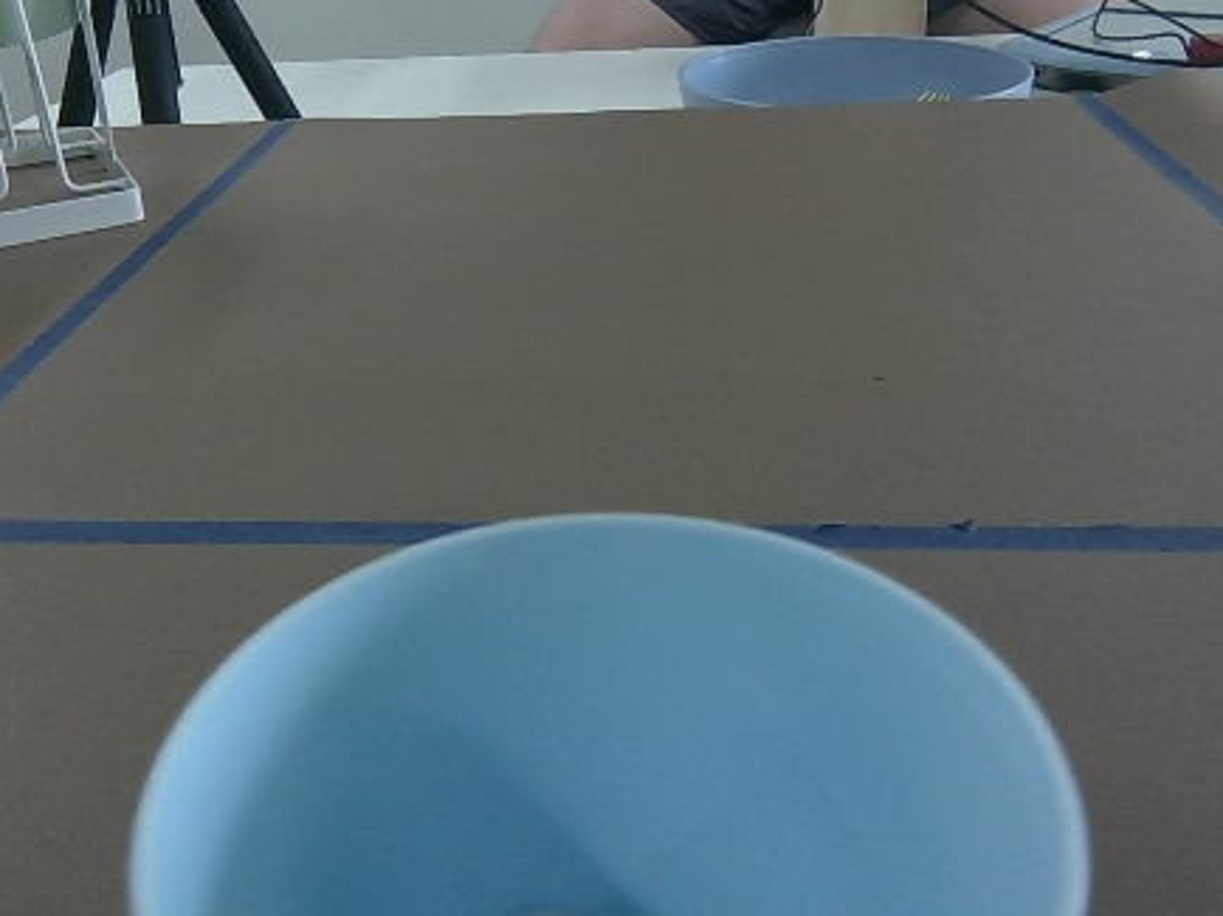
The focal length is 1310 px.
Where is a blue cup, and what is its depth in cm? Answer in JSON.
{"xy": [683, 731], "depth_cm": 15.0}
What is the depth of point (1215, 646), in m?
0.25
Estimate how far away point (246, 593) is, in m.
0.29
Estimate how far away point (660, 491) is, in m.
0.32
